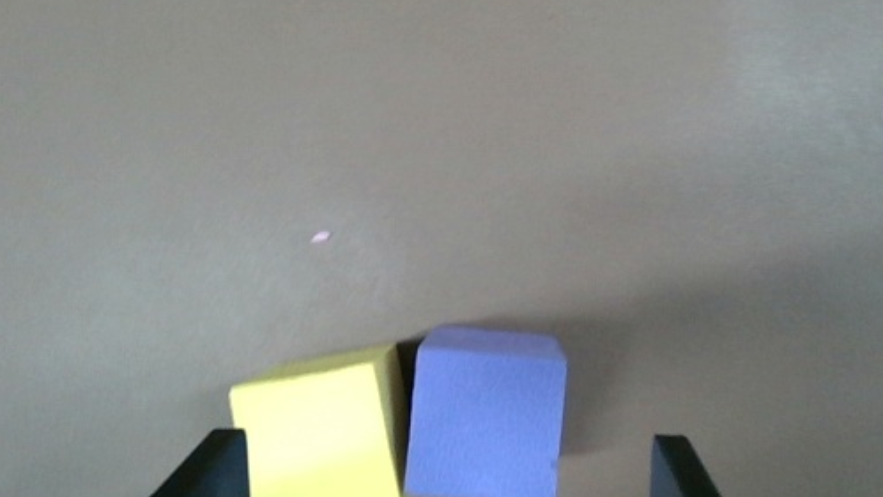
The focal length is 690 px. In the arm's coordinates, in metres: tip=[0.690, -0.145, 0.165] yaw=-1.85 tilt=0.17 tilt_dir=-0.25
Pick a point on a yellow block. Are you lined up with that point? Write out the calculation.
Yellow block: pixel (321, 420)
Spot straight below the gripper: (470, 389)
Offset right in the image ≈ -0.059 m
Offset up in the image ≈ -0.012 m
Image right, in the arm's axes = (cos(yaw), sin(yaw)) = (cos(-1.85), sin(-1.85)) = (-0.276, -0.961)
Image up, in the arm's axes = (-sin(yaw), cos(yaw)) = (0.961, -0.276)
Move = offset right × image right + offset up × image up = -0.059 × (-0.276, -0.961) + (-0.012) × (0.961, -0.276) = (0.005, 0.060) m
New position = tip + move = (0.690, -0.145) + (0.005, 0.060) = (0.695, -0.085) m
Distance to move = √(0.005² + 0.060²) = 0.060 m
Lined up (within 0.02 m)? 0.060 ≥ 0.02, so no
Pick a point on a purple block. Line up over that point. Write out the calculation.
Purple block: pixel (491, 388)
Spot straight below the gripper: (470, 389)
Offset right in the image ≈ 0.008 m
Offset up in the image ≈ 0.000 m
Image right, in the arm's axes = (cos(yaw), sin(yaw)) = (cos(-1.85), sin(-1.85)) = (-0.276, -0.961)
Image up, in the arm's axes = (-sin(yaw), cos(yaw)) = (0.961, -0.276)
Move = offset right × image right + offset up × image up = 0.008 × (-0.276, -0.961) + 0.000 × (0.961, -0.276) = (-0.002, -0.008) m
New position = tip + move = (0.690, -0.145) + (-0.002, -0.008) = (0.688, -0.153) m
Distance to move = √((-0.002)² + (-0.008)²) = 0.008 m
Lined up before the move (within 0.02 m)? 0.008 < 0.02, so yes
